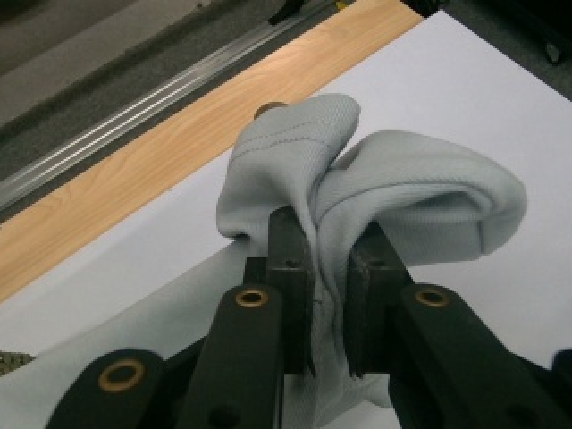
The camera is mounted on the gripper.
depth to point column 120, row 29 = 1.322 metres
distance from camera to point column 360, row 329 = 0.082 metres
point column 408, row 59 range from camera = 0.456 metres
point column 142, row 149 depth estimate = 0.447 metres
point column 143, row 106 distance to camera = 1.186 metres
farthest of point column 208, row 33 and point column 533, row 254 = point column 208, row 33
